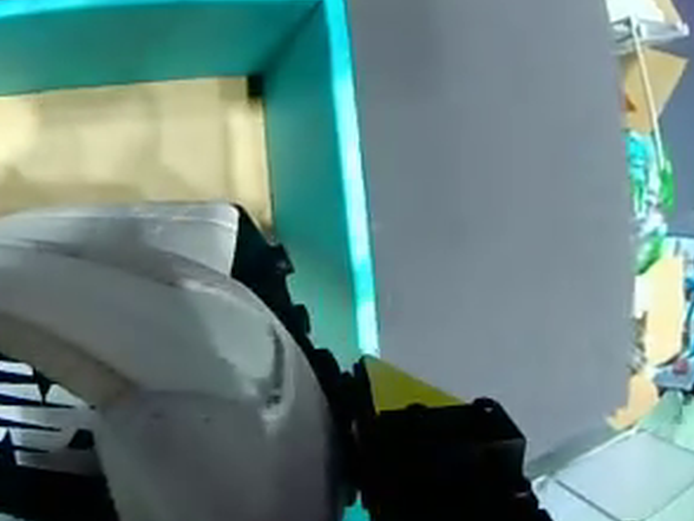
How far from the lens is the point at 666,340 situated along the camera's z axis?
4.126ft

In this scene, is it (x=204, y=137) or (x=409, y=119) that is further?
(x=409, y=119)

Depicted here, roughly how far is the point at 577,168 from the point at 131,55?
1.213 ft

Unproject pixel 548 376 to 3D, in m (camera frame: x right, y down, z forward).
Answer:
(0.183, 0.111, 0.426)

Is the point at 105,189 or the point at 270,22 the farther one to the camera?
the point at 105,189

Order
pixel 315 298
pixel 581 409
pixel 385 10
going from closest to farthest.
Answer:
pixel 315 298, pixel 385 10, pixel 581 409

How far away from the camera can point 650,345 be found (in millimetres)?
1231

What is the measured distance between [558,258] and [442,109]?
0.17 m

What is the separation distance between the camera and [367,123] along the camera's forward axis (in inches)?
13.24

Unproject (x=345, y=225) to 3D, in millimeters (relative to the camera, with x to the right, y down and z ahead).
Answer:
(-1, -14, 197)

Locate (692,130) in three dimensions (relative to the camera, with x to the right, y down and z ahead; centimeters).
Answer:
(134.6, -44.2, 155.1)

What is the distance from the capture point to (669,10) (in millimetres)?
845

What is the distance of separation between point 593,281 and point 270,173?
318 millimetres

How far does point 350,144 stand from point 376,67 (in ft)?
0.56

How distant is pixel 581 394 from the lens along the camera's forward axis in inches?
17.62

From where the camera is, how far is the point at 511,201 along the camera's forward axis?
386mm

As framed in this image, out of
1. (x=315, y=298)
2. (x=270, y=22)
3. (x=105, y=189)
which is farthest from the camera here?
(x=105, y=189)

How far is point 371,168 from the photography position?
342 mm

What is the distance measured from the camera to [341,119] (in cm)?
18.8

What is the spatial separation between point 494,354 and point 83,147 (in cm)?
34.4

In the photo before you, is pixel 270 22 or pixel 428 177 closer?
pixel 270 22

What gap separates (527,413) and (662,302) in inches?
42.76

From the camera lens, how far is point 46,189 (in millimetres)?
266
